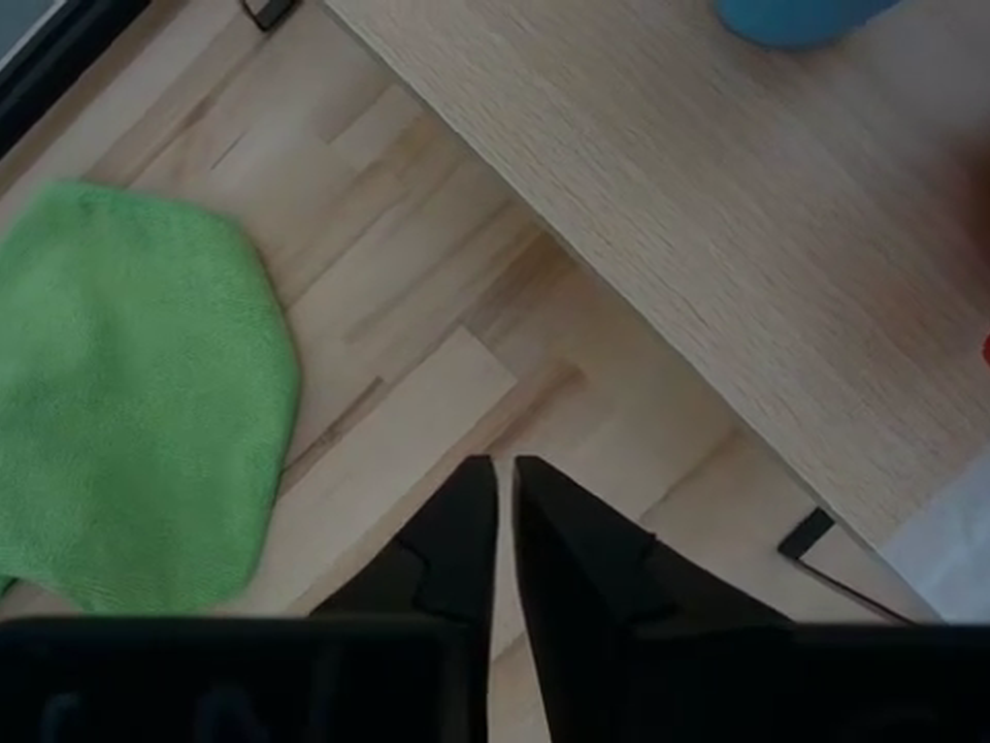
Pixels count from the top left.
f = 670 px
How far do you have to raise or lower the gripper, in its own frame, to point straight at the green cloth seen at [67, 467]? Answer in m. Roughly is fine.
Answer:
0.09 down
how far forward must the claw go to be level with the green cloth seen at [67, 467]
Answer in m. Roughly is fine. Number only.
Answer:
0.19
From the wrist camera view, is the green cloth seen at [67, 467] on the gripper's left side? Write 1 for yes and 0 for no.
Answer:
1
